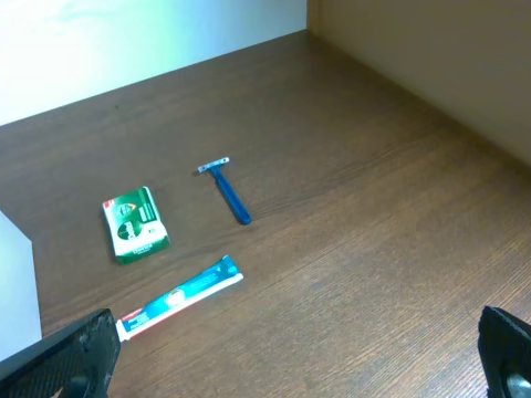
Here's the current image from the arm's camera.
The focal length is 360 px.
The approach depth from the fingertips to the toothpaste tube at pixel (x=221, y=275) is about 9.5in.
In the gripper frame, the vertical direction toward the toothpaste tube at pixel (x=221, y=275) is down.
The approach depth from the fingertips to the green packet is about 10.9in.
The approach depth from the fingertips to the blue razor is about 15.8in.
